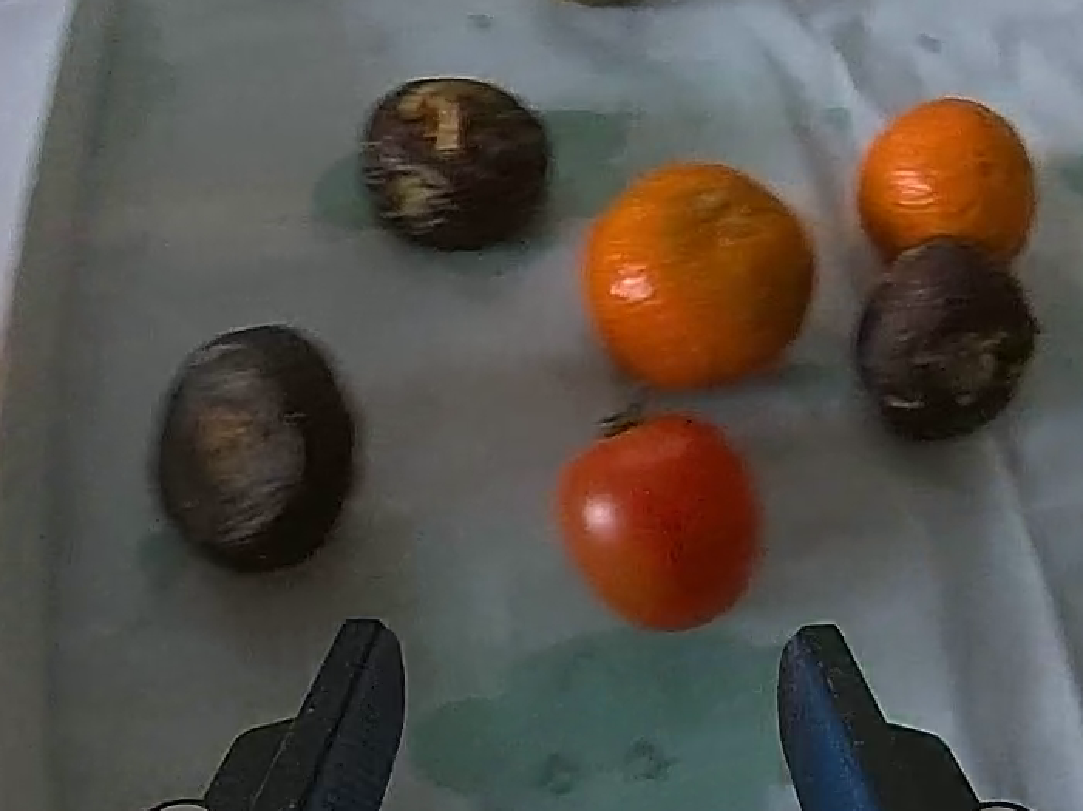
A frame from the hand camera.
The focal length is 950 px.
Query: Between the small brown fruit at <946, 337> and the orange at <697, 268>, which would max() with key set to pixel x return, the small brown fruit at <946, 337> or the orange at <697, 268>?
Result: the small brown fruit
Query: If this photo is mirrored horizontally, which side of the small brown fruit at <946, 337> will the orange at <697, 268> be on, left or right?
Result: right
